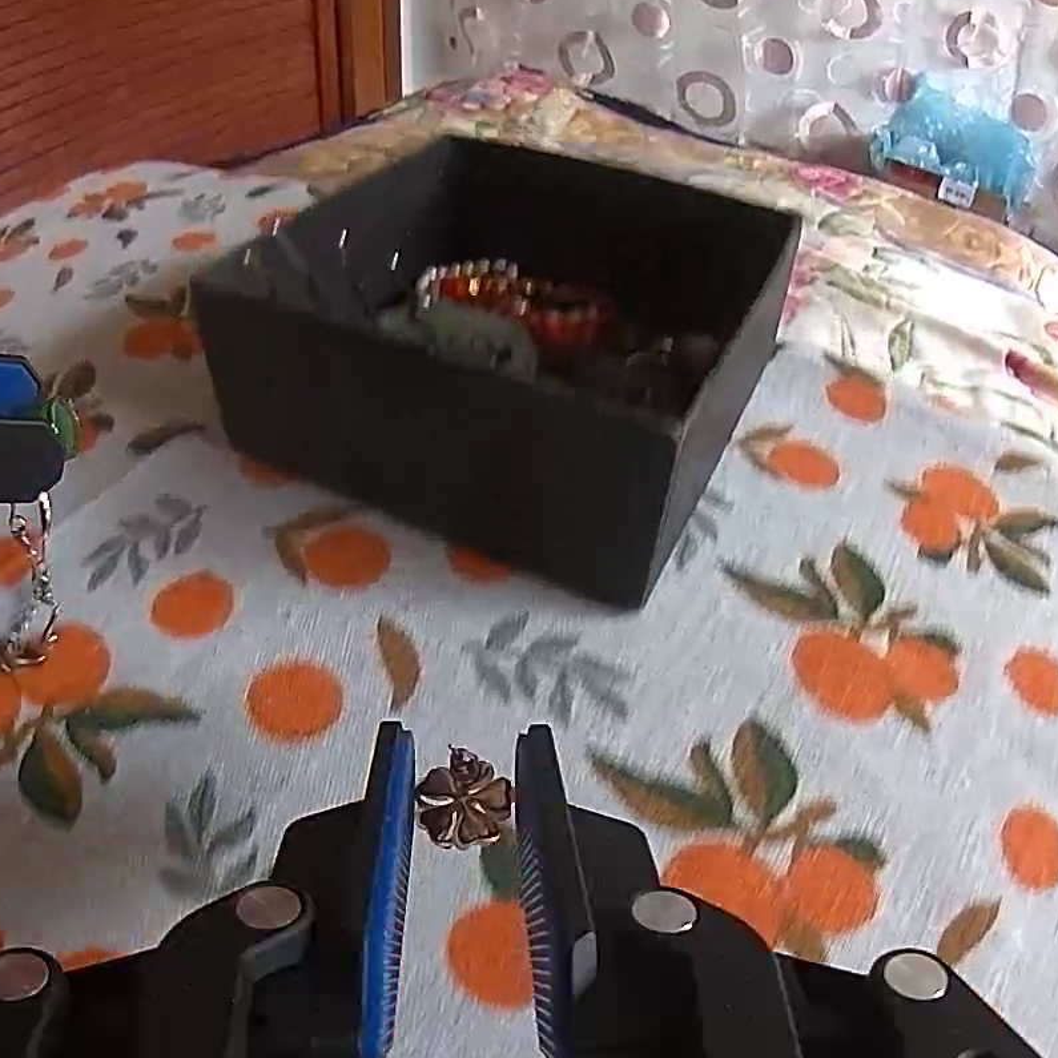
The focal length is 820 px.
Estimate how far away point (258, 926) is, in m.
0.075
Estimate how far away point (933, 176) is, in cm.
141.8
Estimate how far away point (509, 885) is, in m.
0.145
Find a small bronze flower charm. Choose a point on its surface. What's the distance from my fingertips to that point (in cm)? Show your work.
Where the fingertips would meet: at (470, 776), depth ≈ 12.9 cm
Small bronze flower charm: at (465, 804), depth ≈ 11.8 cm
Ahead = object depth - fingertip depth = 11.8 - 12.9 = -1.1 cm
Right of the fingertips ≈ -0.1 cm
Down from the fingertips ≈ 0.1 cm
Distance = sqrt(ahead^2 + right^2 + down^2) = sqrt((-1.1)^2 + (-0.1)^2 + 0.1^2) = 1.1 cm
